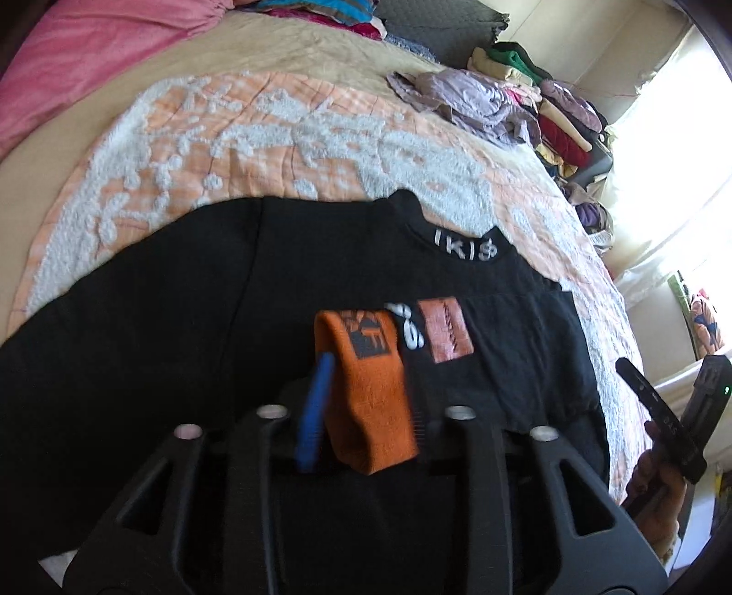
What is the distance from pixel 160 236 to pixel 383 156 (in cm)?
25.6

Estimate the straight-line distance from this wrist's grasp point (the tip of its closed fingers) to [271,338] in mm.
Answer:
48

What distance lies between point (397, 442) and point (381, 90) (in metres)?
0.621

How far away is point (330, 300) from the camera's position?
0.162 m

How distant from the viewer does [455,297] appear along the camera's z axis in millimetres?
218

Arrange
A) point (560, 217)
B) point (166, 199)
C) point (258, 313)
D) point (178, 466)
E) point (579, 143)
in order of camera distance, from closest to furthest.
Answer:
point (178, 466)
point (258, 313)
point (166, 199)
point (560, 217)
point (579, 143)

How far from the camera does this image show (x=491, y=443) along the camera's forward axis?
6.2 centimetres

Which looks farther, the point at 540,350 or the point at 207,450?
the point at 540,350

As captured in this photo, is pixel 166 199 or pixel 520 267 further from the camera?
pixel 520 267

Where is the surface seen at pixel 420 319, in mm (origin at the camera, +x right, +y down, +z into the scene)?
(37, 18, 188)

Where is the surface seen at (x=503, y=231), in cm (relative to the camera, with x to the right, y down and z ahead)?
(18.8, -8.2, 34.4)

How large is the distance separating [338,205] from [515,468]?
195 millimetres

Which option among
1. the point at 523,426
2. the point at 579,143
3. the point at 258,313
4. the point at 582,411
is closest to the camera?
the point at 258,313

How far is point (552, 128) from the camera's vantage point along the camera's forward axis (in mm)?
1193

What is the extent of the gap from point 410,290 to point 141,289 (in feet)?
0.569

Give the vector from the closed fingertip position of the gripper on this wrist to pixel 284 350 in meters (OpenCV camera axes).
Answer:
(-0.040, -0.006, 0.003)

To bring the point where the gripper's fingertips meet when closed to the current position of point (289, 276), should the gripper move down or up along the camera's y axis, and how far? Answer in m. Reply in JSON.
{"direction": "up", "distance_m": 0.044}

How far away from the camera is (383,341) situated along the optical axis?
0.125 metres

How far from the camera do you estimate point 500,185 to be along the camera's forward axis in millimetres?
412

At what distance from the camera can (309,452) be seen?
67 millimetres

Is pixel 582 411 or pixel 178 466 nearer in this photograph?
pixel 178 466

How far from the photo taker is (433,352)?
0.597 ft

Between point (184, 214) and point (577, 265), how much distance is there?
1.913 ft

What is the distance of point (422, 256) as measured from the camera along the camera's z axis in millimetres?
223

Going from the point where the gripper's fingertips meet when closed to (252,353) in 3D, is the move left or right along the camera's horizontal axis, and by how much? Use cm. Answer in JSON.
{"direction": "left", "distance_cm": 5.4}

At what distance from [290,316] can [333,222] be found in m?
0.081

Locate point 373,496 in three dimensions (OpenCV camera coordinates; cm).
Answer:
(0.4, 10.8, 12.1)
